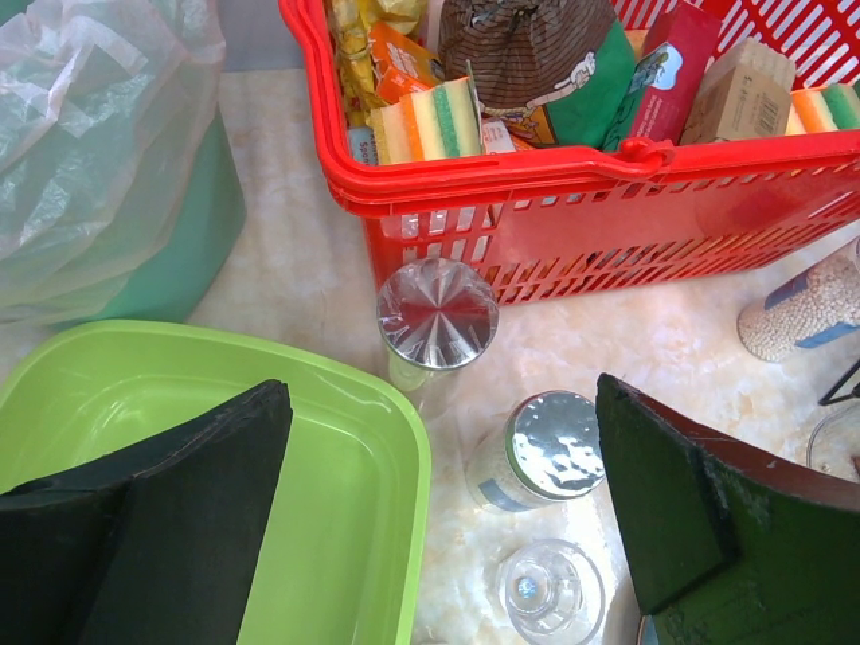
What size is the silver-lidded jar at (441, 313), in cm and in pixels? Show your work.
Actual size ~ 6.7 cm
Edge pixels: (378, 313), (497, 313)
Size in the image = 497 - 378 = 119 px
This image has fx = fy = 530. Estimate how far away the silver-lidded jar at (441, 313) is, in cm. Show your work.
Depth = focal length * actual size / size in the image = 530 * 6.7 / 119 = 29.8 cm
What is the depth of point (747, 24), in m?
0.495
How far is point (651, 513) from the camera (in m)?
0.108
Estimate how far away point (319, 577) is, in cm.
37.0
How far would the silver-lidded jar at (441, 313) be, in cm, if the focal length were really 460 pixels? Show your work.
Depth = focal length * actual size / size in the image = 460 * 6.7 / 119 = 25.9 cm
